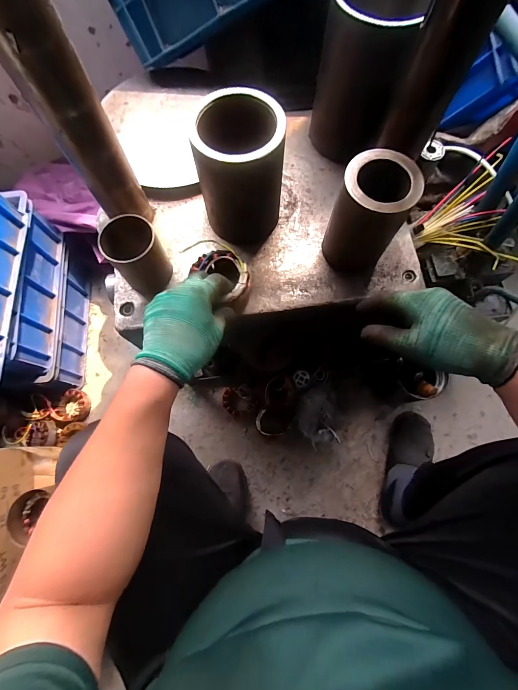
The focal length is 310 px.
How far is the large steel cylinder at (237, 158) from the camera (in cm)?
41.8
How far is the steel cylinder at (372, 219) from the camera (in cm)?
40.7
